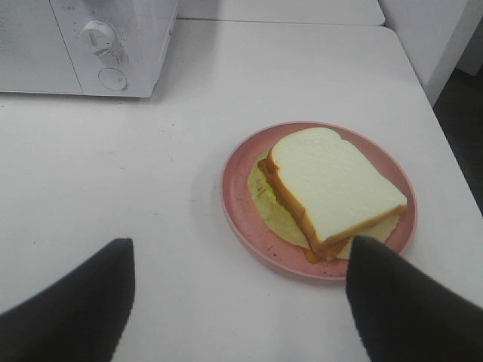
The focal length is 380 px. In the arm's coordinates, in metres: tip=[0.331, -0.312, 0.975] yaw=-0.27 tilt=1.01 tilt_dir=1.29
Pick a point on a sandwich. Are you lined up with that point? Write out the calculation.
Sandwich: at (332, 189)
Going straight down, the gripper lands: below the image
Gap right in the image ~ 0.102 m
Gap up in the image ~ 0.160 m
Image right, in the arm's axes = (cos(yaw), sin(yaw)) = (cos(-0.27), sin(-0.27)) = (0.964, -0.267)
Image up, in the arm's axes = (-sin(yaw), cos(yaw)) = (0.267, 0.964)
Move = gap right * image right + gap up * image up = 0.102 * (0.964, -0.267) + 0.160 * (0.267, 0.964) = (0.141, 0.127) m
Goal = tip + move = (0.331, -0.312) + (0.141, 0.127) = (0.472, -0.185) m
Distance to move = sqrt(0.141**2 + 0.127**2) = 0.190 m
Lined up (within 0.02 m)? 0.190 >= 0.02, so no
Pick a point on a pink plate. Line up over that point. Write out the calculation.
Pink plate: at (241, 203)
Going straight down, the gripper lands: below the image
Gap right in the image ~ 0.013 m
Gap up in the image ~ 0.169 m
Image right, in the arm's axes = (cos(yaw), sin(yaw)) = (cos(-0.27), sin(-0.27)) = (0.964, -0.267)
Image up, in the arm's axes = (-sin(yaw), cos(yaw)) = (0.267, 0.964)
Move = gap right * image right + gap up * image up = 0.013 * (0.964, -0.267) + 0.169 * (0.267, 0.964) = (0.058, 0.159) m
Goal = tip + move = (0.331, -0.312) + (0.058, 0.159) = (0.389, -0.153) m
Distance to move = sqrt(0.058**2 + 0.159**2) = 0.169 m
Lined up already (within 0.02 m)? 0.169 >= 0.02, so no
